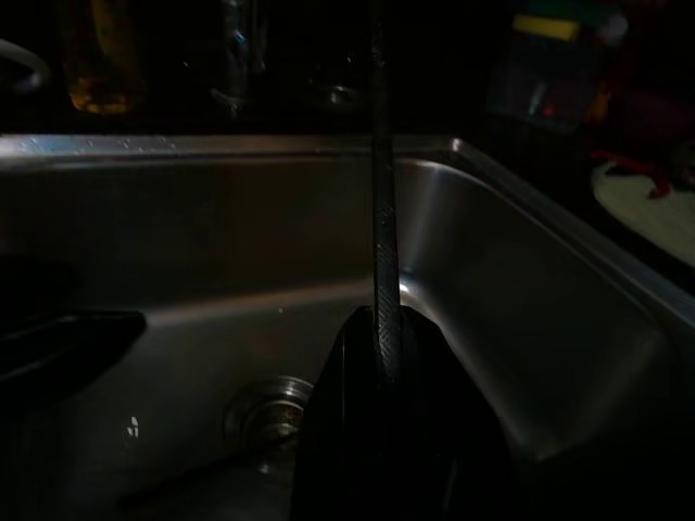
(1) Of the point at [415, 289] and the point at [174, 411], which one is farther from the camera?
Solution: The point at [415, 289].
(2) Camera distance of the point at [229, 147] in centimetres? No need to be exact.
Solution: 42cm.
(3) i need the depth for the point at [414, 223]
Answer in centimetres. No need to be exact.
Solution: 49cm.
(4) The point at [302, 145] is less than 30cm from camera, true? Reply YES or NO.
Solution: NO.
